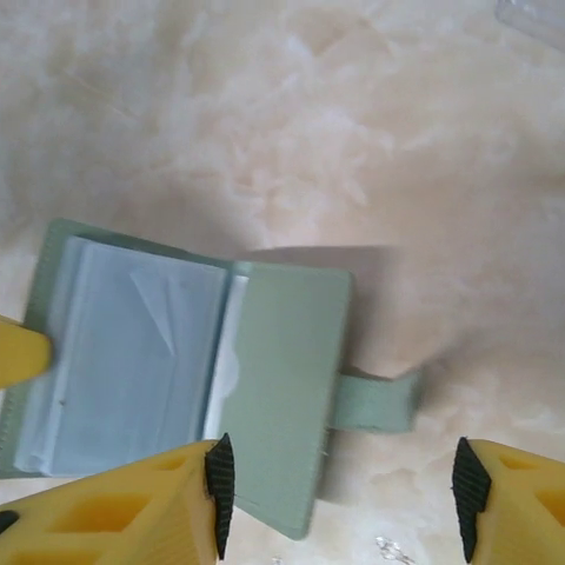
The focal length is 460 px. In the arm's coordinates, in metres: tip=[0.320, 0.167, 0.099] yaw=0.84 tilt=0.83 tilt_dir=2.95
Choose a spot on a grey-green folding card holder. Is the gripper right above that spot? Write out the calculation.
Grey-green folding card holder: at (286, 394)
Where the gripper would land: (462, 433)
Offset right in the picture: about -0.066 m
Offset up in the picture: about 0.016 m
Picture right, in the arm's axes = (cos(yaw), sin(yaw)) = (cos(0.84), sin(0.84)) = (0.667, 0.745)
Picture up, in the arm's axes = (-sin(yaw), cos(yaw)) = (-0.745, 0.667)
Move = offset right * picture right + offset up * picture up = -0.066 * (0.667, 0.745) + 0.016 * (-0.745, 0.667) = (-0.056, -0.038) m
New position = tip + move = (0.320, 0.167) + (-0.056, -0.038) = (0.264, 0.129) m
Distance to move = sqrt((-0.056)^2 + (-0.038)^2) = 0.068 m
Lined up (within 0.02 m)? 0.068 >= 0.02, so no
